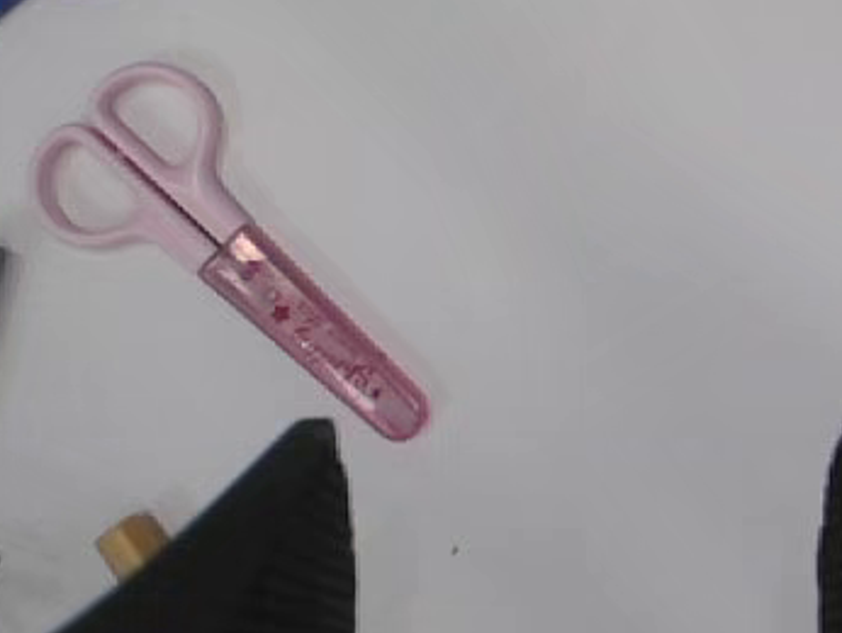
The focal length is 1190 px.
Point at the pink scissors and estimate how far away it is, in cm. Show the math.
Pixel: (188, 213)
Opposite edges: (90, 118), (408, 437)
Size in the image = sqrt((408 - 90)^2 + (437 - 118)^2) = 450 px
Actual size: about 11.8 cm
Depth = focal length * actual size / size in the image = 1190 * 11.8 / 450 = 31.2 cm
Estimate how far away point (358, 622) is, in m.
0.303
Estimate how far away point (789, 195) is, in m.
0.313
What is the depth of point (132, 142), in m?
0.314
